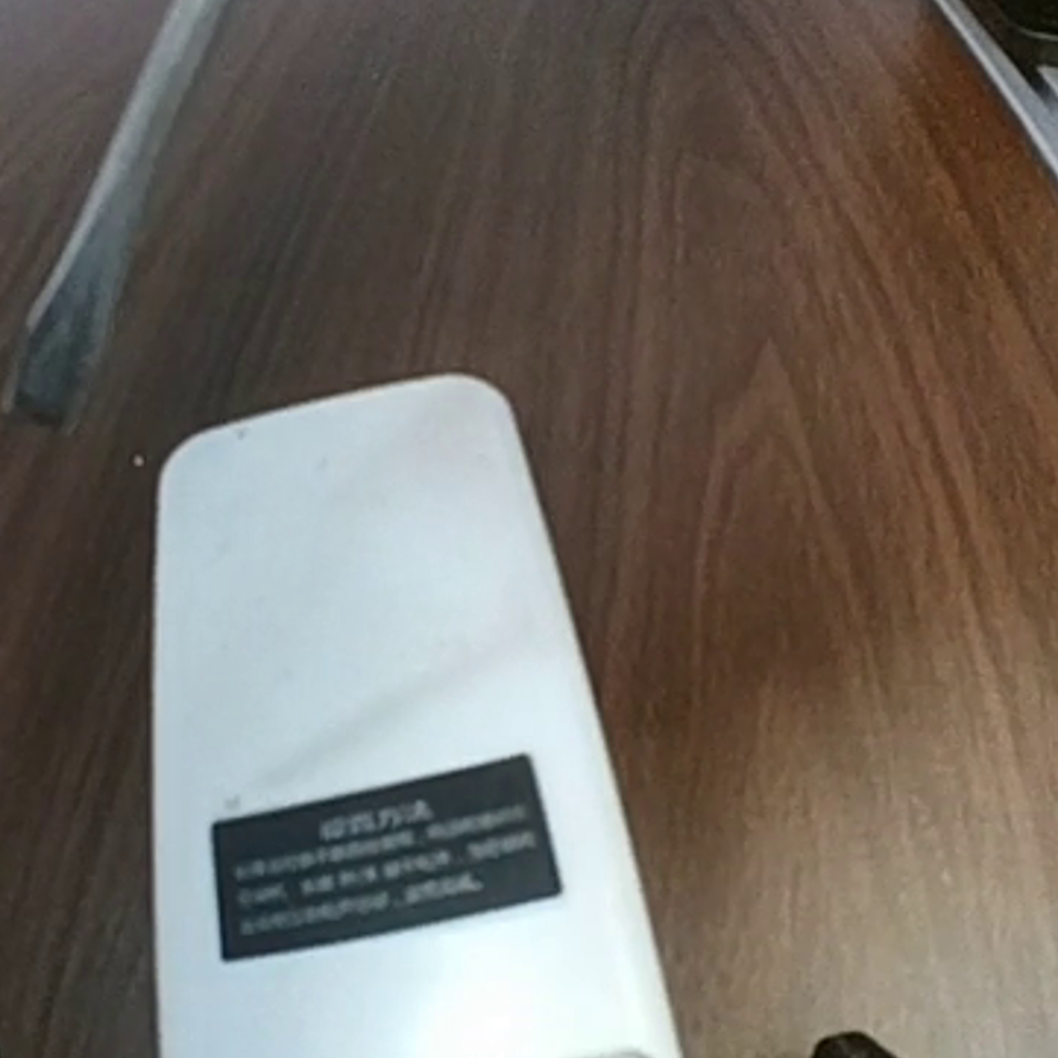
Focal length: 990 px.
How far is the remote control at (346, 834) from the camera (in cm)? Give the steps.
Physical size: about 5.2 cm
Endpoints: (150, 847), (621, 816)
Apparent size = sqrt((621 - 150)^2 + (847 - 816)^2) = 472 px
Depth = focal length * physical size / apparent size = 990 * 5.2 / 472 = 10.9 cm
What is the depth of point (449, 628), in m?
0.119
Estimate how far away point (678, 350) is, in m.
0.167
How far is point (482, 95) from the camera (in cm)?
23.8
